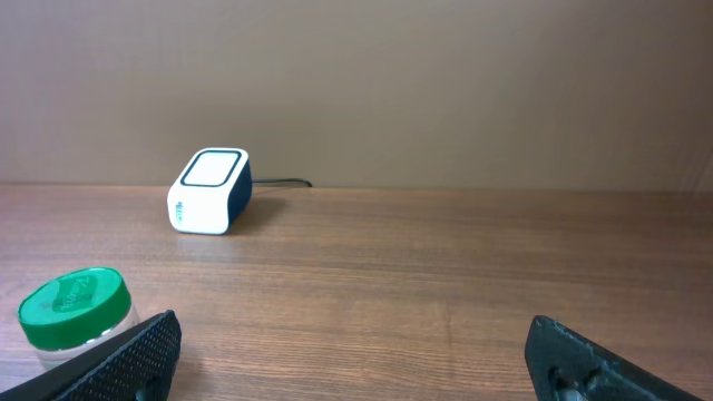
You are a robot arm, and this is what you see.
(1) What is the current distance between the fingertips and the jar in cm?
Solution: 25.2
